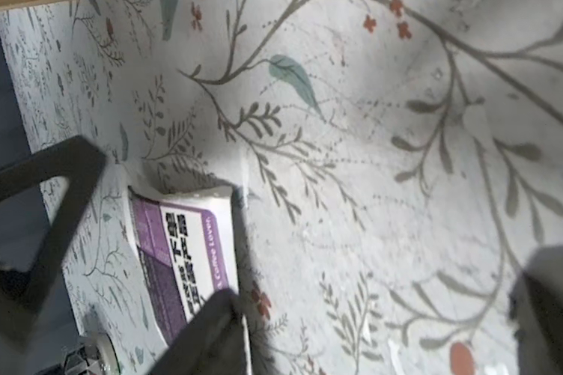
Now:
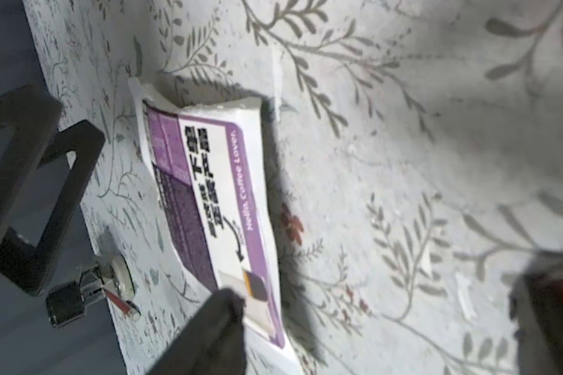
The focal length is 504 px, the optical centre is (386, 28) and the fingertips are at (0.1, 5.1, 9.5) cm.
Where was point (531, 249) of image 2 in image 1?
[437, 318]
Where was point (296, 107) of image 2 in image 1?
[260, 196]
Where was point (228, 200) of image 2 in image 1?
[204, 280]
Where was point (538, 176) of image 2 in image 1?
[435, 258]
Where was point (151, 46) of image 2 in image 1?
[136, 134]
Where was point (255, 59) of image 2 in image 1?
[226, 153]
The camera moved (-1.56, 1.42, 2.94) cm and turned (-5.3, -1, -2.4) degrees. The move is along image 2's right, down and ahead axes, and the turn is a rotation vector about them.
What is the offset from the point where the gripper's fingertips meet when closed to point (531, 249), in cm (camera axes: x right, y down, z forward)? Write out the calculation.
Match in image 1: (437, 318)
Lens distortion: small
Corrected for the turn = (437, 318) rotated by (5.3, 1, 2.4) degrees = (433, 261)
Parallax in x = 433 - 531 = -98 px
Pixels from centre = 433 - 386 = 47 px
Depth = (focal length * move right - pixels from centre * move ahead) / parallax = (504 * (-1.56) - 47 * 2.94) / (-98) = (-786.24 - 138.18) / (-98) = -924.42 / (-98) = 9.4 cm
Right of the camera ≈ 2.7 cm
Down from the camera ≈ 3.9 cm
Offset = (right, down, depth) - fingertips = (2.7, 3.9, 9.4) - (0.1, 5.1, 9.5) = (2.6, -1.2, -0.1) cm
If I closed now, would that point be between the fingertips? maybe
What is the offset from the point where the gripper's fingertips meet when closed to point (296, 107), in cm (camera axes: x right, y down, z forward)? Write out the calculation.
Match in image 1: (260, 196)
Lens distortion: small, but non-square pixels can throw off triangulation
Estimated depth ≈ 15.2 cm
Right of the camera ≈ -2.7 cm
Down from the camera ≈ 2.2 cm
Offset = (right, down, depth) - fingertips = (-2.7, 2.2, 15.2) - (0.1, 5.1, 9.5) = (-2.8, -2.9, 5.7) cm
If I closed now, would that point be between the fingertips? no
